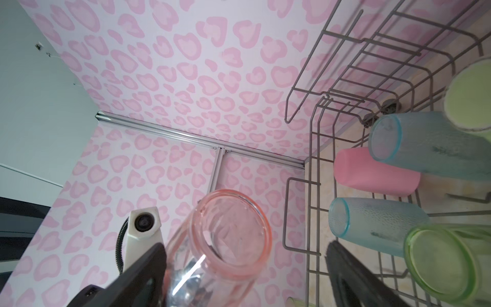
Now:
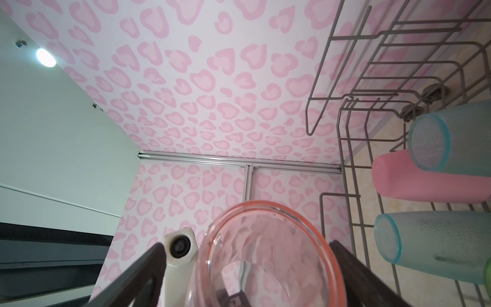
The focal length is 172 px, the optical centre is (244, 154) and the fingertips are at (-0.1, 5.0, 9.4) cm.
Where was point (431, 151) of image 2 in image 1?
[385, 145]
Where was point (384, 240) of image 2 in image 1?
[336, 218]
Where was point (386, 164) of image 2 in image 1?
[348, 156]
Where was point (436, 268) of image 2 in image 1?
[370, 241]
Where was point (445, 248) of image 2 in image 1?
[379, 226]
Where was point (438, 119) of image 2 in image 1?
[396, 119]
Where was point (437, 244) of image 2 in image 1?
[374, 222]
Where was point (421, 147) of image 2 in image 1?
[379, 141]
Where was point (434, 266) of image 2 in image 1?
[369, 240]
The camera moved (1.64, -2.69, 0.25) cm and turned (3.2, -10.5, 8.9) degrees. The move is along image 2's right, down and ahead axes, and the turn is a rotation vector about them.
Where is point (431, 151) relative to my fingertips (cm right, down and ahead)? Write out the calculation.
Match in image 1: (385, 145)
Lens distortion: small
Corrected for the turn = (385, 145) rotated by (-3.2, 10.5, -8.9) degrees = (443, 125)
Shift in y = 125 - 151 = -26 px
Pixels from centre = 125 - 154 = -29 px
Depth = (focal length × move down - pixels from centre × move ahead) / shift = (172 × (-2.69) - (-29) × 0.25) / (-26) = (-462.68 - (-7.25)) / (-26) = -455.43 / (-26) = 17.5 cm
Right of the camera = (x - centre x) × depth / focal length = (431 - 244) × 17.5 / 172 = 19.0 cm
Down from the camera = (y - centre y) × depth / focal length = (151 - 154) × 17.5 / 172 = -0.3 cm
Offset = (right, down, depth) - fingertips = (19.0, -0.3, 17.5) - (-0.1, 5.0, 9.4) = (19.1, -5.3, 8.1) cm
Between the fingers? no
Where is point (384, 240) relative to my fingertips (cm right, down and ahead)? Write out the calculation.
Match in image 1: (336, 218)
Lens distortion: small
Corrected for the turn = (336, 218) rotated by (-3.2, 10.5, -8.9) degrees = (396, 219)
Shift in y = 219 - 240 = -21 px
Pixels from centre = 219 - 154 = 65 px
Depth = (focal length × move down - pixels from centre × move ahead) / shift = (172 × (-2.69) - 65 × 0.25) / (-21) = (-462.68 - 16.25) / (-21) = -478.93 / (-21) = 22.8 cm
Right of the camera ≈ 18.7 cm
Down from the camera ≈ 10.7 cm
Offset = (right, down, depth) - fingertips = (18.7, 10.7, 22.8) - (-0.1, 5.0, 9.4) = (18.8, 5.7, 13.4) cm
Between the fingers? no
